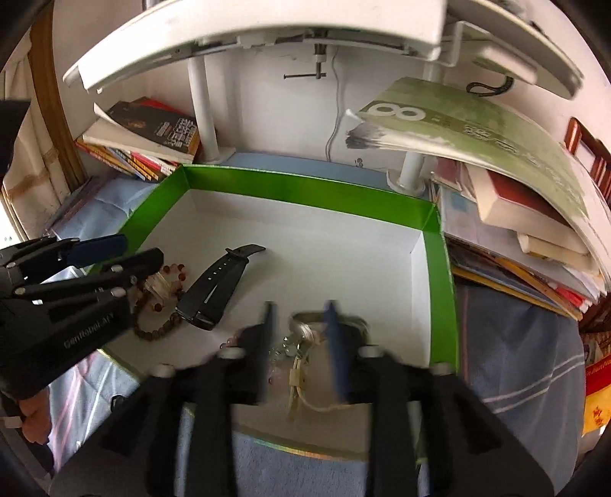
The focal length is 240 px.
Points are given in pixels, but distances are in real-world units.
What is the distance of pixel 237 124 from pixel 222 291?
1.149ft

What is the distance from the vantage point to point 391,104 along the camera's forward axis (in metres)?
0.15

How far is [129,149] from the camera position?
0.901 ft

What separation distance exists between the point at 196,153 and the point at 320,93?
23.6cm

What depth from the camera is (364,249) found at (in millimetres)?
244

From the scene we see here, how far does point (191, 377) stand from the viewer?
6.9 centimetres

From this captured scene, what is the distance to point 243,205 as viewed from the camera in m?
0.25

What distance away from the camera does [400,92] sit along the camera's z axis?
0.16m

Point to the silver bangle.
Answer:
(305, 319)

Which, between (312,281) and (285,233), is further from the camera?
(285,233)

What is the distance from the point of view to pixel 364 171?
0.38 m

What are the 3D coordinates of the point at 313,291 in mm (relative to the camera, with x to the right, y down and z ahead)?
(10, 39, 214)

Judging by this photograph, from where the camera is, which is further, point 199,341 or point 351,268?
point 351,268

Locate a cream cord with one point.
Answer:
[325,408]

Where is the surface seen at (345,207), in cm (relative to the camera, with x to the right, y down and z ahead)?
(4.1, -3.9, 22.2)

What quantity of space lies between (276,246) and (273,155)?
261 millimetres

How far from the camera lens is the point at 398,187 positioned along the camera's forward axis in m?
0.33

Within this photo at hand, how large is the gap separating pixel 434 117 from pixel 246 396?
189 mm

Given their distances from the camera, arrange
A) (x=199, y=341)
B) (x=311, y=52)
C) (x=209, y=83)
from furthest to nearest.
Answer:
(x=209, y=83), (x=311, y=52), (x=199, y=341)
